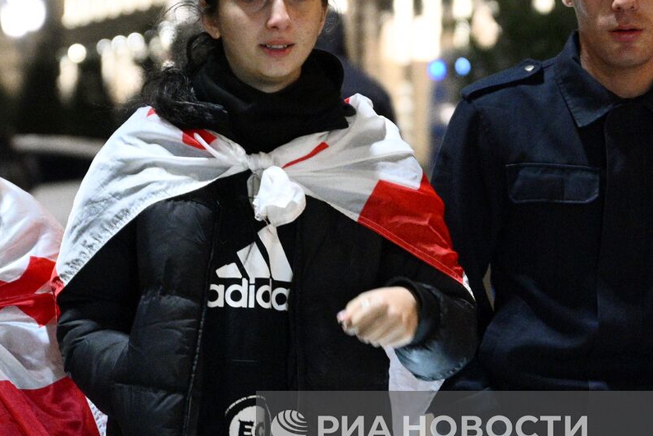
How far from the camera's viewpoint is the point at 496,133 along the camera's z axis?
433 centimetres

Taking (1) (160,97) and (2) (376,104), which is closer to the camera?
(1) (160,97)

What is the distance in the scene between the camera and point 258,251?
150 inches

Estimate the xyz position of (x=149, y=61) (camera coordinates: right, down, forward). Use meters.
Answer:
(-0.43, -0.38, 4.45)

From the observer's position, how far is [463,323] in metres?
3.82

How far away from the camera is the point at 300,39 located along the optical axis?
385 cm

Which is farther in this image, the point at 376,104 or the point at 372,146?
the point at 376,104

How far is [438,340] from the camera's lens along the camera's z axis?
3.77 meters

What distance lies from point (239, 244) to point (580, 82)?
3.29 feet

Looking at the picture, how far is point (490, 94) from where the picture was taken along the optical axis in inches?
174

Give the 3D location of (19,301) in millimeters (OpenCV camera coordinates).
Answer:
(-715, 195, 4288)

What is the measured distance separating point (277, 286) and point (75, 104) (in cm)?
4854

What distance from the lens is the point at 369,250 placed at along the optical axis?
3.86 meters

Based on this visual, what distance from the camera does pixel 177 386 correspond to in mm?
3684

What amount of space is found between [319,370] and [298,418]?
0.12 meters

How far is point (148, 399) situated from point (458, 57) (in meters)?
13.8

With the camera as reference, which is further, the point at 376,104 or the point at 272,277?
the point at 376,104

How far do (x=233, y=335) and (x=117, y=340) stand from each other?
9.4 inches

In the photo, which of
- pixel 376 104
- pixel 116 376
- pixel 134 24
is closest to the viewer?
pixel 116 376

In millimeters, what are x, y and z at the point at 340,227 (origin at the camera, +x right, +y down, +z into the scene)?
(28, 19, 3854)

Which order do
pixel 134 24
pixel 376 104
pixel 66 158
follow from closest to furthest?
pixel 376 104 → pixel 66 158 → pixel 134 24

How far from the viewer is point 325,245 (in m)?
3.82

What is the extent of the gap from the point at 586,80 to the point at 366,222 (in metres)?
0.78
